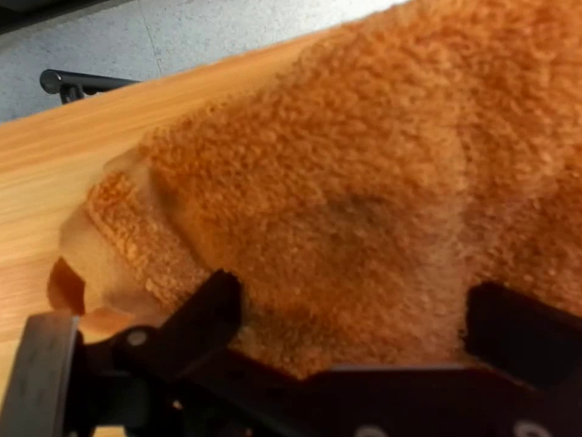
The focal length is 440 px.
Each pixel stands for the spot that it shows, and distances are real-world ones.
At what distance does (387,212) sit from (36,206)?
120mm

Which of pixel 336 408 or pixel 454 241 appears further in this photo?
pixel 454 241

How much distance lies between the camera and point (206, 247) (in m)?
0.133

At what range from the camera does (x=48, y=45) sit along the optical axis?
71.0cm

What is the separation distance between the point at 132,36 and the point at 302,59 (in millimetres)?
678

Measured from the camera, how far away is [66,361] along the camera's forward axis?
8.9 centimetres

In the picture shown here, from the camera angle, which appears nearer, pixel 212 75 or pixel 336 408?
pixel 336 408

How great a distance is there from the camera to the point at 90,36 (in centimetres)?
70.3

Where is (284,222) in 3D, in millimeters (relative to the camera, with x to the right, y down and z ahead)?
(-2, 1, 127)

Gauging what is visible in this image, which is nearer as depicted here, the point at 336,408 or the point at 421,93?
the point at 336,408

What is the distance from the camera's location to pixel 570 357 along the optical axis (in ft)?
0.344

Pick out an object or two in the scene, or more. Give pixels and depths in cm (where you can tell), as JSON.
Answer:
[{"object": "cloth", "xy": [370, 182], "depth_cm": 11.9}, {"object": "cylindrical black rod", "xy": [88, 80]}]

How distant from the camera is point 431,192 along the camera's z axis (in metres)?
0.118

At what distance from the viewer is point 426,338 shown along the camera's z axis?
0.132m

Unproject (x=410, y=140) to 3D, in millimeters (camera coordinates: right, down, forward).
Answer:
(31, -20, 116)

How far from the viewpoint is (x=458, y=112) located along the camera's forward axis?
0.116 m

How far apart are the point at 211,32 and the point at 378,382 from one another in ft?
2.298

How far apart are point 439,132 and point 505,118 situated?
16mm
